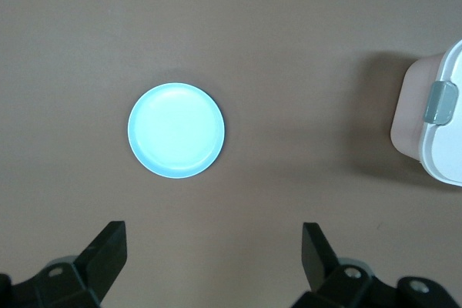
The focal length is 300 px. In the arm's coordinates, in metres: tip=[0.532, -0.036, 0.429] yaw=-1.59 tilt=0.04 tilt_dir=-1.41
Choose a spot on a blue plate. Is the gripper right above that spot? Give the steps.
Blue plate: at (177, 130)
Where the gripper would land: (218, 141)
Offset right in the image ≈ -0.080 m
Offset up in the image ≈ 0.021 m
Image right, in the arm's axes = (cos(yaw), sin(yaw)) = (cos(-1.59), sin(-1.59)) = (-0.019, -1.000)
Image up, in the arm's axes = (-sin(yaw), cos(yaw)) = (1.000, -0.019)
Move = offset right × image right + offset up × image up = -0.080 × (-0.019, -1.000) + 0.021 × (1.000, -0.019) = (0.023, 0.080) m
New position = tip + move = (0.532, -0.036) + (0.023, 0.080) = (0.555, 0.044) m
Distance to move = √(0.023² + 0.080²) = 0.083 m
Lined up (within 0.02 m)? 0.083 ≥ 0.02, so no
